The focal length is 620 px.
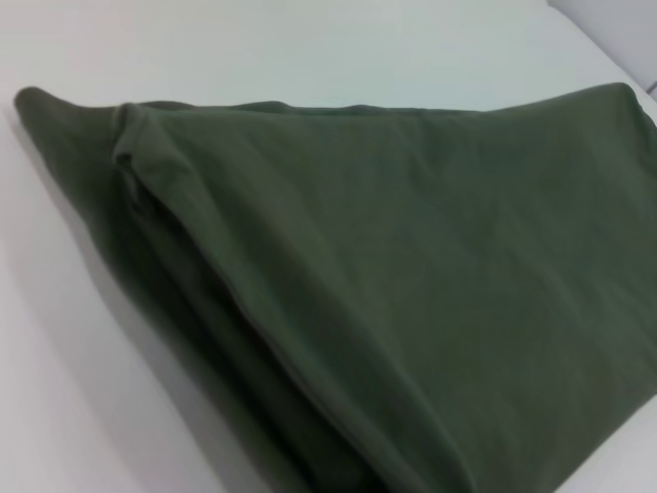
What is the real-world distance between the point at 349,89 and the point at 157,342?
0.25 metres

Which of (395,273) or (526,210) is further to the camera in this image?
(526,210)

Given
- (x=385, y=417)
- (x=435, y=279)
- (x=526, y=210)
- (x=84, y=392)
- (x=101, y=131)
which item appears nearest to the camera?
(x=84, y=392)

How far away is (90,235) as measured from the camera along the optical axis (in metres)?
0.23

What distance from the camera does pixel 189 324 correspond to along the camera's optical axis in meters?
0.23

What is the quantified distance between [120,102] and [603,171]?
1.157 ft

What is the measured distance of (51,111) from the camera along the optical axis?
0.25 m

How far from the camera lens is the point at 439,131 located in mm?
397

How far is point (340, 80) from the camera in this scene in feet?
1.36

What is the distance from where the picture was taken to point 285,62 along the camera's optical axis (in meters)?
0.39

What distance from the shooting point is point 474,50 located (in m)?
0.59

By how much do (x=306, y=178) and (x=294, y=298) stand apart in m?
0.08

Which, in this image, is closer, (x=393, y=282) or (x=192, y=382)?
(x=192, y=382)

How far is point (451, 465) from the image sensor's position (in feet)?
0.73

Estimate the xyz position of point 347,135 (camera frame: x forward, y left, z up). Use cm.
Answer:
(34.1, -1.4, 6.3)

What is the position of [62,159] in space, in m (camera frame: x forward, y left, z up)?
(0.243, 0.100, 0.035)

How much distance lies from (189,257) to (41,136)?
3.05 inches

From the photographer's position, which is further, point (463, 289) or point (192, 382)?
point (463, 289)

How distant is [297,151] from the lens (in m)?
0.31

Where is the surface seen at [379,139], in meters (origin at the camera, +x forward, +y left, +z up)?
(0.356, -0.033, 0.063)

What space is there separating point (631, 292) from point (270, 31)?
0.28m

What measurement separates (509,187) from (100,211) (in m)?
0.27

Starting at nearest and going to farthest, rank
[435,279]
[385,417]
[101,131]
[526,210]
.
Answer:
[385,417] → [101,131] → [435,279] → [526,210]
